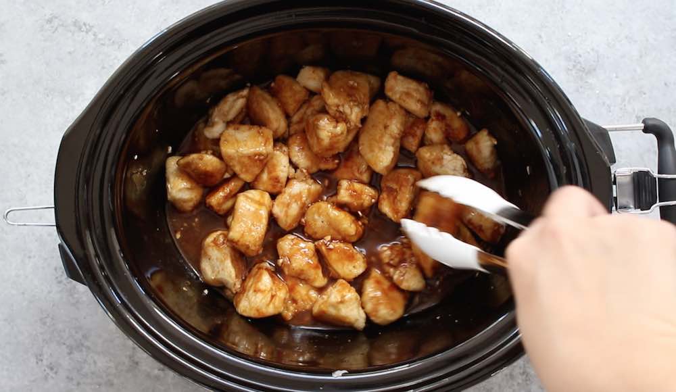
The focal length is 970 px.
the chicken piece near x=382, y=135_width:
1.2 in
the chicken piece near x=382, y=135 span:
2.1 in
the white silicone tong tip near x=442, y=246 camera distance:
24.8 in
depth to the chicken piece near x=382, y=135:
28.5 in
